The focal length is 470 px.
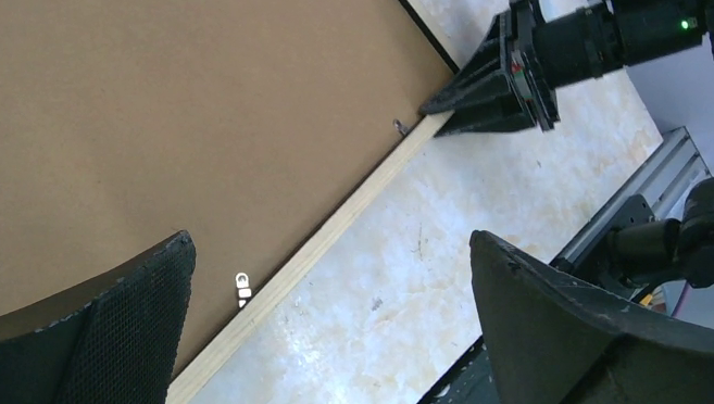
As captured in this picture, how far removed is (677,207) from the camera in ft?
2.088

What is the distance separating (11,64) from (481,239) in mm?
282

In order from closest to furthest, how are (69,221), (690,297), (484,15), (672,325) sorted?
1. (672,325)
2. (69,221)
3. (484,15)
4. (690,297)

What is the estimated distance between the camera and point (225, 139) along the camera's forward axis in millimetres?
316

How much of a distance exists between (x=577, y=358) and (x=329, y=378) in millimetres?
260

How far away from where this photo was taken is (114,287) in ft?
0.309

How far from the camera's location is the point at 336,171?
358 mm

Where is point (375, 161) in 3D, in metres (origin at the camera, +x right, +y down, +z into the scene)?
(0.014, -0.033, 0.382)

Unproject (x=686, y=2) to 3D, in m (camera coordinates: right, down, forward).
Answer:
(0.228, -0.139, 0.329)

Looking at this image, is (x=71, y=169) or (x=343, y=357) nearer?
(x=71, y=169)

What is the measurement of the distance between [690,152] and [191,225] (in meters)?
0.726

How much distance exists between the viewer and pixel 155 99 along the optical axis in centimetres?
29.8

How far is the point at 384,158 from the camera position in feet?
1.274

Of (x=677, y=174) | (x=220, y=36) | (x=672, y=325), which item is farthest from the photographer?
(x=677, y=174)

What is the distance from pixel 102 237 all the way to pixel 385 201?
0.689 ft

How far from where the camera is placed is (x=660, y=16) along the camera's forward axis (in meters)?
0.338

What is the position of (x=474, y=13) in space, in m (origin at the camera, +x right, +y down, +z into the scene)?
(0.129, -0.208, 0.515)

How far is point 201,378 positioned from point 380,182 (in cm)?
19.2

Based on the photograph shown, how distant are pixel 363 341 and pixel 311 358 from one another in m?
0.043

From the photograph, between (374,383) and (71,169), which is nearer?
(71,169)

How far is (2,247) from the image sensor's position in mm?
233

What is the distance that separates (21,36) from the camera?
26.6 cm

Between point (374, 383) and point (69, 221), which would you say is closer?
point (69, 221)
